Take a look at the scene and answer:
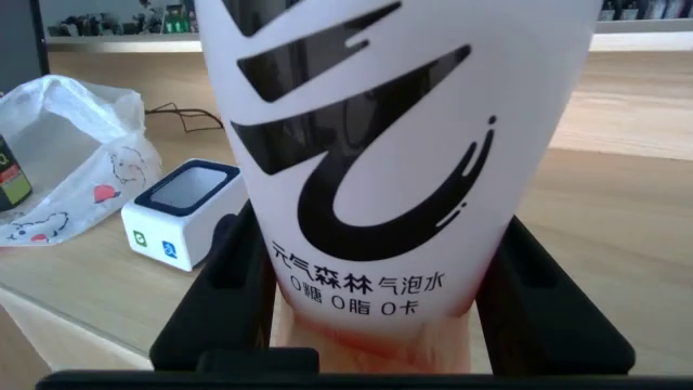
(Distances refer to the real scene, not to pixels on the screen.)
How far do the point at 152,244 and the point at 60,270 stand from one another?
112 millimetres

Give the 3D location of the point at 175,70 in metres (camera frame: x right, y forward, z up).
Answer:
(-0.385, 0.807, 0.289)

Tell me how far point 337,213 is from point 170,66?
89.2cm

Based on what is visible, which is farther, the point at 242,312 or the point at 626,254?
the point at 626,254

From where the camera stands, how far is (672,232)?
0.38 meters

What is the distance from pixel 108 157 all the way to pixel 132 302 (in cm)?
24.9

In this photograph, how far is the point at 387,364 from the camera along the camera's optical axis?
0.09m

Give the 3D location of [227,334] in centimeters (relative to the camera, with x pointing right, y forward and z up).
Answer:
(-2.3, 6.9, -2.7)

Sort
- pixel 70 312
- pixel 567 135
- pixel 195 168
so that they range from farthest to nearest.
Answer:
pixel 567 135 → pixel 195 168 → pixel 70 312

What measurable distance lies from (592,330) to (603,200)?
0.45 metres

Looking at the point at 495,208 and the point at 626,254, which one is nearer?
the point at 495,208

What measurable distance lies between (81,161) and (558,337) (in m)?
0.75

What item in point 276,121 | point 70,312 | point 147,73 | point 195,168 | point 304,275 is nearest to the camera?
point 276,121

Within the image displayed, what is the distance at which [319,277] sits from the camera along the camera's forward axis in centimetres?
7.6

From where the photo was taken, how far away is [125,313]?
32.1 cm

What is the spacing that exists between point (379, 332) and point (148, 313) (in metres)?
0.31

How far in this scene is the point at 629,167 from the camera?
1.596ft

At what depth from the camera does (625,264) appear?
13.44 inches

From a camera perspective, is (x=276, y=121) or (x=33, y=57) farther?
(x=33, y=57)

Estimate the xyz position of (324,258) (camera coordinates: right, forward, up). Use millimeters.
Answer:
(-4, 72, -12)

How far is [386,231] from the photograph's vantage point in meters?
0.07

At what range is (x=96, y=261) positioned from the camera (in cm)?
38.9

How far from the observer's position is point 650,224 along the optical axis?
0.39 meters
